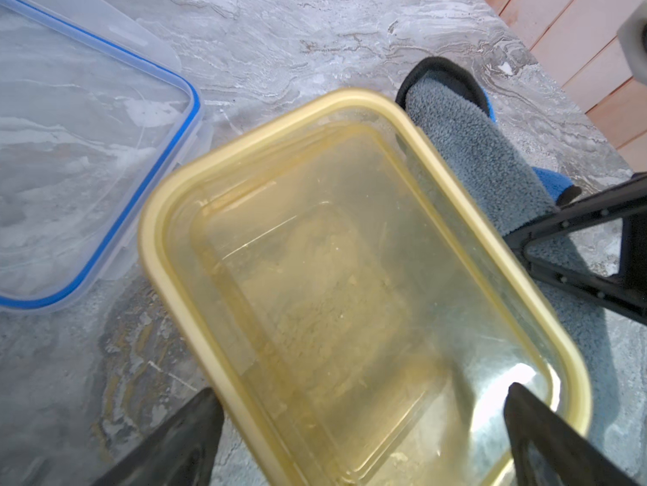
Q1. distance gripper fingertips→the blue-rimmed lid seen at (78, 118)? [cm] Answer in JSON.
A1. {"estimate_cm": 21.5}

